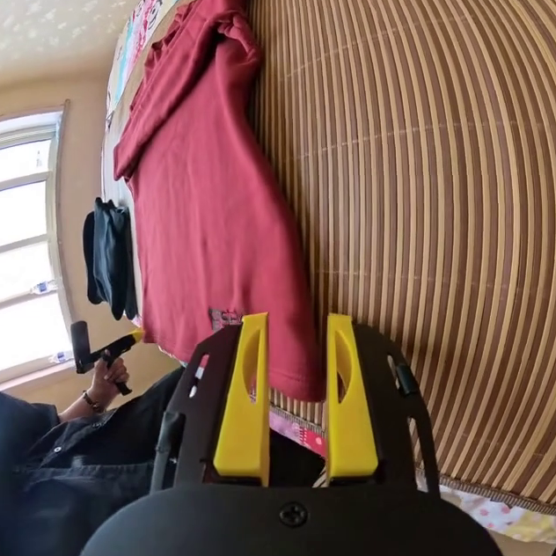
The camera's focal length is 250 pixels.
[INFO] distance camera to point (266, 533) (millimetres): 33
[INFO] straight-line distance point (361, 528) to point (266, 533) (millimetres): 21
[INFO] point (230, 492) to point (393, 498) dist (millimetres): 38
[INFO] viewer distance to point (230, 492) (millimetres): 42
[INFO] measured depth of point (388, 221) (millimetres): 113
[INFO] point (393, 498) vs point (479, 141) farther: point (479, 141)
[INFO] d(point (273, 532), point (388, 221)) (millimetres): 126
[INFO] distance camera to point (273, 532) (millimetres): 33
